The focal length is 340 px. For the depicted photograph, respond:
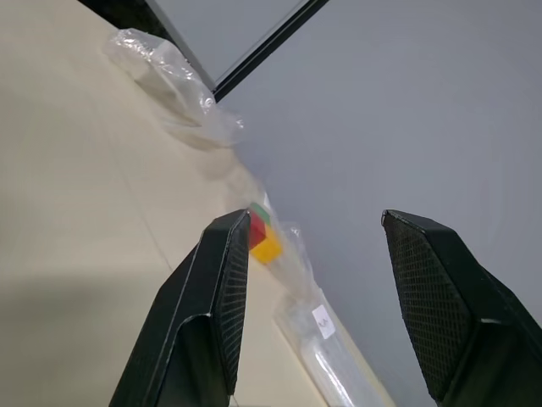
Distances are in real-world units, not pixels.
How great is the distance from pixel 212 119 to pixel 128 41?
6.47 inches

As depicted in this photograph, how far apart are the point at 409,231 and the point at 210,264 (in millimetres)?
49

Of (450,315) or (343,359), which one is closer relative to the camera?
(450,315)

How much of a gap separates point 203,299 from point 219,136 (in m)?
0.541

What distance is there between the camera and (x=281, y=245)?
0.496 m

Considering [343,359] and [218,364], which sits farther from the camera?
[343,359]

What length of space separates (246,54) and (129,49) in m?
0.533

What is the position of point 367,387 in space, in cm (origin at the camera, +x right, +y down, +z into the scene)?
(12.9, 24.1, 42.9)

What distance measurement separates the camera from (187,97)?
1.676 ft

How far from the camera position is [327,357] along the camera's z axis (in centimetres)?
41.2

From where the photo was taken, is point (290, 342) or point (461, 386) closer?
point (461, 386)

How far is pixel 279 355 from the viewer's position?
38.9 cm

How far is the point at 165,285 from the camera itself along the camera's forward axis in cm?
6.7

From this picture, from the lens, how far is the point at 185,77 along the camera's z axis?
493 mm

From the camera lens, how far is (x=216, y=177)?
0.550 metres

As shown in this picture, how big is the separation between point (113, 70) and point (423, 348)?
1.784 feet

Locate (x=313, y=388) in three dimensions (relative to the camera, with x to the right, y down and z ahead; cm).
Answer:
(5.4, 22.6, 40.1)

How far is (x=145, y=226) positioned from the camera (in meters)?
0.327

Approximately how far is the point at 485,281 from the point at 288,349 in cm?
38.6

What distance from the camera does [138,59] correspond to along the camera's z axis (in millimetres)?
481

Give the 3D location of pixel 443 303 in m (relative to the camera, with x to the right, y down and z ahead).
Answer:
(0.035, 0.020, 0.066)
